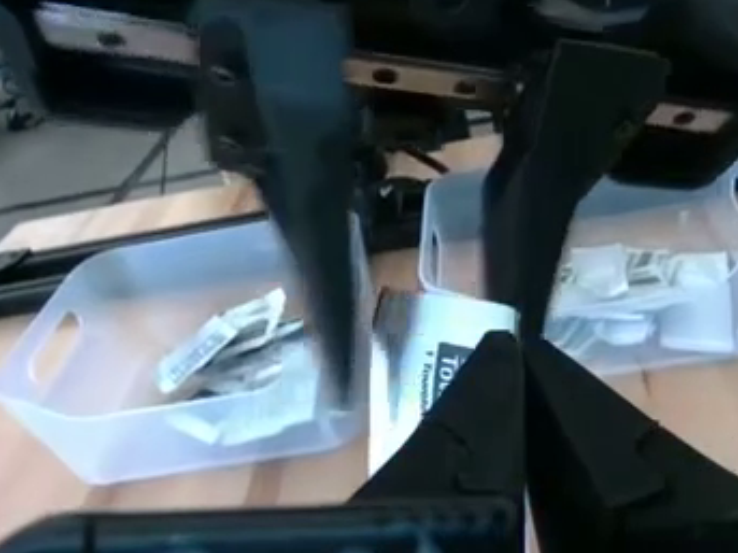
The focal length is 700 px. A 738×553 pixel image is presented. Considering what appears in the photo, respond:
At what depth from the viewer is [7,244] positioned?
74.5 cm

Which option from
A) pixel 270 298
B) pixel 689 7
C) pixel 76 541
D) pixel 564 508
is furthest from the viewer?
pixel 270 298

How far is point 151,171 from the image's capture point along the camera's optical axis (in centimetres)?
315.6

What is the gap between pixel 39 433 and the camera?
40.8 cm

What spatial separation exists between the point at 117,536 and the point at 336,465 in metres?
0.366

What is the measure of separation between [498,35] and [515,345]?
91 mm

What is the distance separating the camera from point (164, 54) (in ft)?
0.542

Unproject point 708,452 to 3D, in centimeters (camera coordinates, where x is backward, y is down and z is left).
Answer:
(-32.7, 8.7, -16.8)

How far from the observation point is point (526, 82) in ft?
0.545

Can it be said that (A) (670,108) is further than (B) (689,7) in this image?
Yes

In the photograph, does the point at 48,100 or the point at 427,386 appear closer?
the point at 427,386

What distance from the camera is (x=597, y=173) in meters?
0.150

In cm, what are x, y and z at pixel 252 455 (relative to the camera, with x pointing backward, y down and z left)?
(-41.2, 10.1, 6.4)

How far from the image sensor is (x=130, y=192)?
304.6 centimetres

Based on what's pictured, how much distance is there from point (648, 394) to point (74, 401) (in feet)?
1.137

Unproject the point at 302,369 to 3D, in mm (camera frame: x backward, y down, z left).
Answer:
(-429, 55, 38)

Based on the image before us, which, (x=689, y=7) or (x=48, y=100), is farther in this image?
(x=48, y=100)

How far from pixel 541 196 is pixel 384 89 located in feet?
0.171

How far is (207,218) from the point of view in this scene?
2.230 feet

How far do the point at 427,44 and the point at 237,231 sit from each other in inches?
13.53

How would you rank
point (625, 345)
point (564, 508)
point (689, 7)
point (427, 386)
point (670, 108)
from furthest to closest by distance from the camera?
point (625, 345) → point (670, 108) → point (689, 7) → point (427, 386) → point (564, 508)

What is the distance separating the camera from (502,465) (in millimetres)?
66

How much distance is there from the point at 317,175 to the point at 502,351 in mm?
59
